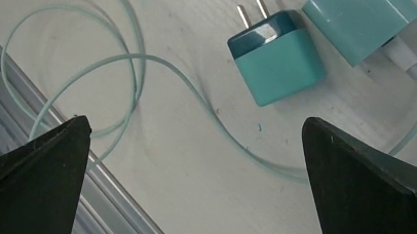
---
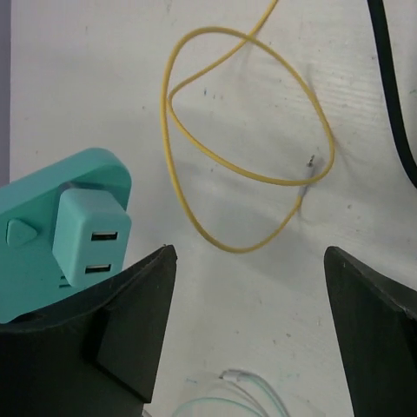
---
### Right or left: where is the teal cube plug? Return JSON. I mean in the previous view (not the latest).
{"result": "right"}

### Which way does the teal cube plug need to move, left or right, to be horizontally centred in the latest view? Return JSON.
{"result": "right"}

